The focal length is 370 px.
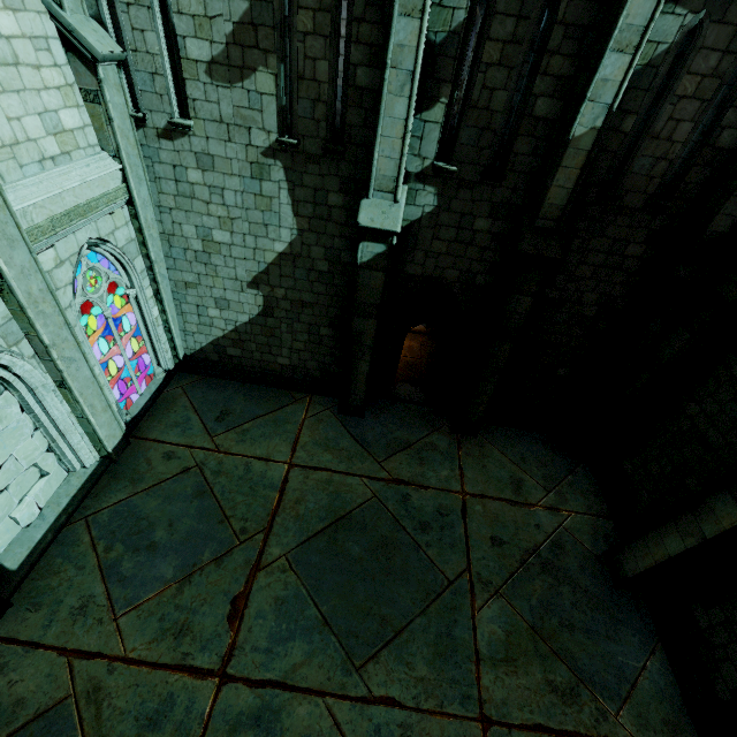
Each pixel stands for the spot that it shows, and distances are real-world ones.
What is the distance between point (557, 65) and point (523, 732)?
35.4 ft

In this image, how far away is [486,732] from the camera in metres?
5.84

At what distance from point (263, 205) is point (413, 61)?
3.91m

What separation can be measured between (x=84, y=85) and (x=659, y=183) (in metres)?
10.5

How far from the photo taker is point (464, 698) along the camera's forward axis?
612 centimetres

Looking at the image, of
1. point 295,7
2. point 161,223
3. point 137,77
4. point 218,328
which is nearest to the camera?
point 295,7

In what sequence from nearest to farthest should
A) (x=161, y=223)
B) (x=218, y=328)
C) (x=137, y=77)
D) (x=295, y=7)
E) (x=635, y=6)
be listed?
1. (x=635, y=6)
2. (x=295, y=7)
3. (x=137, y=77)
4. (x=161, y=223)
5. (x=218, y=328)

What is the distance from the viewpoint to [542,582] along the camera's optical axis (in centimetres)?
765

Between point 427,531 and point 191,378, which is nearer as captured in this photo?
point 427,531

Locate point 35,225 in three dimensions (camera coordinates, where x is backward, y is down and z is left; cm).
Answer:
(-570, -222, 515)

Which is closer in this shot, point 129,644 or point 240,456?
point 129,644

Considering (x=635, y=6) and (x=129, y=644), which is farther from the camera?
(x=129, y=644)

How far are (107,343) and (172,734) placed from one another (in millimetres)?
7464

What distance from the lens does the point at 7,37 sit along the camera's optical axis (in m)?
5.27

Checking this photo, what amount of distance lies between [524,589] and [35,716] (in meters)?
8.33

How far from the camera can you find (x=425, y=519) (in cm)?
833

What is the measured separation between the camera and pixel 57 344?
6.32 metres

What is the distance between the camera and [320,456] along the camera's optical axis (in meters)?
9.22

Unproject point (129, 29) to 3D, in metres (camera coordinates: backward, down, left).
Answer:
(-6.31, -5.81, 4.09)

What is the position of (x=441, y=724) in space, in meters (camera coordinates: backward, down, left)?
(-5.84, 5.65, -1.16)

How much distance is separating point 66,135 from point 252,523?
7913 mm

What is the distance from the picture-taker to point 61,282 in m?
6.48

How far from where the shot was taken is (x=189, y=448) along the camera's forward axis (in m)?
8.93
